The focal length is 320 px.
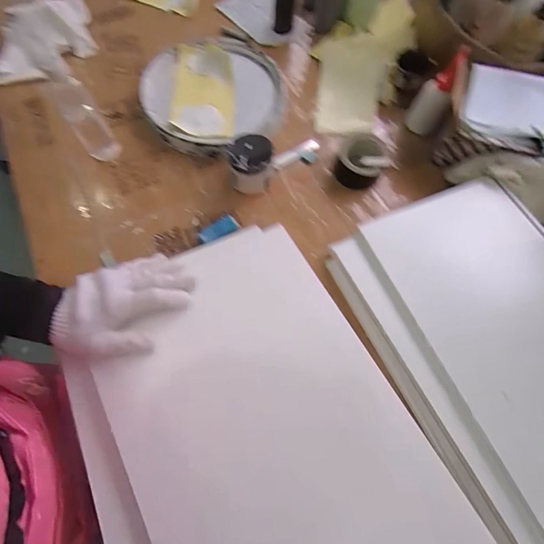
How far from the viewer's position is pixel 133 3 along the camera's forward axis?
2.348 feet

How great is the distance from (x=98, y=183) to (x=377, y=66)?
0.624m

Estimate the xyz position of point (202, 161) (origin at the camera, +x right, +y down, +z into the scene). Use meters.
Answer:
(-0.138, -0.220, 0.617)

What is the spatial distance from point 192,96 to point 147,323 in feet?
1.681

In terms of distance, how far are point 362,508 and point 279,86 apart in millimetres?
692

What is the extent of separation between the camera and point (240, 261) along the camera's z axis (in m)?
0.426

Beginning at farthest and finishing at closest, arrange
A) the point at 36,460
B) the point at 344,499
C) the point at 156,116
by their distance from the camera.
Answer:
the point at 156,116, the point at 344,499, the point at 36,460

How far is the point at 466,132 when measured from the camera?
53.1cm

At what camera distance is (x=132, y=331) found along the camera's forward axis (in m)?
0.360

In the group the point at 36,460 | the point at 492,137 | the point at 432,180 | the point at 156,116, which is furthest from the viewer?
the point at 432,180

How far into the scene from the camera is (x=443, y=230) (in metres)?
0.632

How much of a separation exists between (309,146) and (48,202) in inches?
21.38

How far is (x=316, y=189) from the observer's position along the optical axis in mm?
610

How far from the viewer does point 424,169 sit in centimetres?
66.3

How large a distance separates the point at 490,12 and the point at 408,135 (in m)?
0.223

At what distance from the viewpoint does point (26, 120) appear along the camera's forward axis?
0.598 m

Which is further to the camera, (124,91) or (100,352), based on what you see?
(124,91)

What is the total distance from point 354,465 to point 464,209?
1.565 ft

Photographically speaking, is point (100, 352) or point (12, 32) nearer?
point (100, 352)

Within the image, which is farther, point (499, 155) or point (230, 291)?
point (499, 155)

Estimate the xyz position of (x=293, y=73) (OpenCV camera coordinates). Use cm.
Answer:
(5.1, -48.3, 75.2)

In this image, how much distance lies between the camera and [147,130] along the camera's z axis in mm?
626

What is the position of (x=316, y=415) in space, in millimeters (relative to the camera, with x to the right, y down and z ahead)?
(56, 180, 407)
